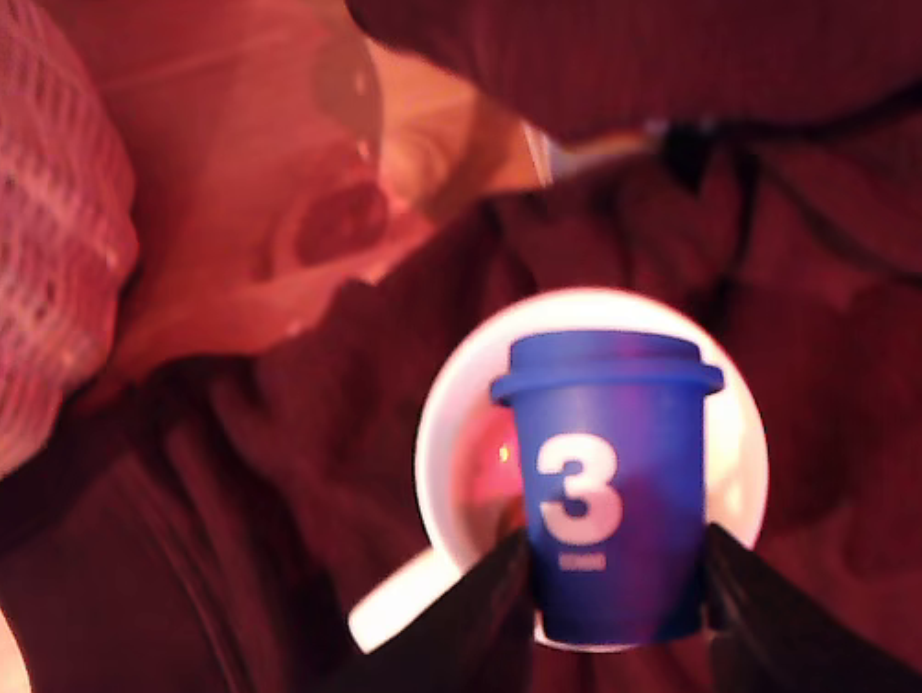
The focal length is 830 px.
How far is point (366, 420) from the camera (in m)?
0.259
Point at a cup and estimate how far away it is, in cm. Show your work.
Location: (607, 401)
Endpoints: (607, 331), (607, 644)
Span in the image = 644 - 331 = 313 px
Real span ≈ 4.2 cm
Distance from the camera = focal length × real span / span in the image = 830 × 4.2 / 313 = 11.1 cm
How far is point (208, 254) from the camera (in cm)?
29.6
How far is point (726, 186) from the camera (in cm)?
26.7
